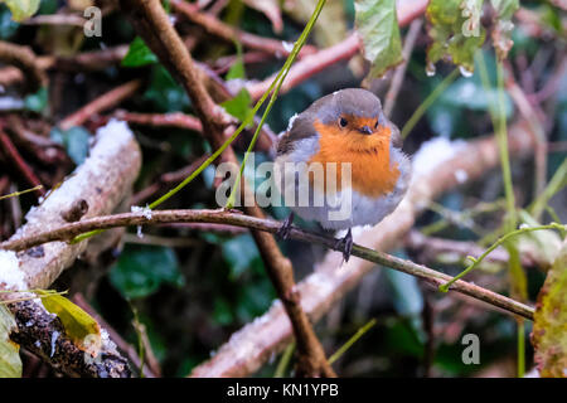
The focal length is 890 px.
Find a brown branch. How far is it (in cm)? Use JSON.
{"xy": [353, 271], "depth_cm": 71.5}
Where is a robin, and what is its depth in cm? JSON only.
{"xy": [350, 160], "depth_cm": 51.2}
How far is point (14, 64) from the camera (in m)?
0.684
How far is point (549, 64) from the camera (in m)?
0.950
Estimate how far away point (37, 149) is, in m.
0.656
